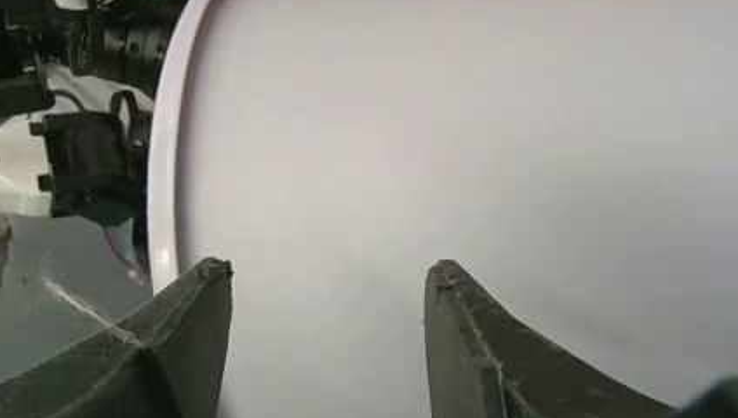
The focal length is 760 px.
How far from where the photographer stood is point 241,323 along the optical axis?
0.241 m

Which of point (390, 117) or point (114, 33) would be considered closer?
point (390, 117)

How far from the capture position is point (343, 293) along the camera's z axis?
0.236m

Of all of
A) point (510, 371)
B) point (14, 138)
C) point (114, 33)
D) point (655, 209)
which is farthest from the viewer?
point (14, 138)

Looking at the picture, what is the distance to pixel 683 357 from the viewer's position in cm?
21.9

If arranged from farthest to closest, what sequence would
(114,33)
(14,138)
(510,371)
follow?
(14,138)
(114,33)
(510,371)

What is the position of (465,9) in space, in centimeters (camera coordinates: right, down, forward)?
(3.3, -6.9, 25.8)

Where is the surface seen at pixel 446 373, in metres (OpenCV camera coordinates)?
(0.011, 0.024, 0.111)

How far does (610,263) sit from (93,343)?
0.549 feet

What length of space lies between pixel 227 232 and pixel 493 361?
16.2 cm

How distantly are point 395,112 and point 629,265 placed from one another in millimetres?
84

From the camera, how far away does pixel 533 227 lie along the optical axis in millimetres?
227

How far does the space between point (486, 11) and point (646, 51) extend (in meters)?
0.055

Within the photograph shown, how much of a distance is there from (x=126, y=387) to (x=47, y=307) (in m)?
0.841

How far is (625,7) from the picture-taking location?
0.246 metres

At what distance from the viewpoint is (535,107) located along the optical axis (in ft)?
0.764

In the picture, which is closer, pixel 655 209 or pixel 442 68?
pixel 655 209

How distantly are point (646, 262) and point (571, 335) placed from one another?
3.0 centimetres

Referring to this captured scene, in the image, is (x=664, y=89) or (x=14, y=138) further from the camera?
(x=14, y=138)

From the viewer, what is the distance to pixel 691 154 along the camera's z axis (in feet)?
0.720

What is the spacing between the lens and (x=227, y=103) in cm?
25.2

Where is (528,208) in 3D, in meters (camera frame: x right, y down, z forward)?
(0.048, 0.000, 0.227)

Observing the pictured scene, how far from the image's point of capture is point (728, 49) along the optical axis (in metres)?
0.228
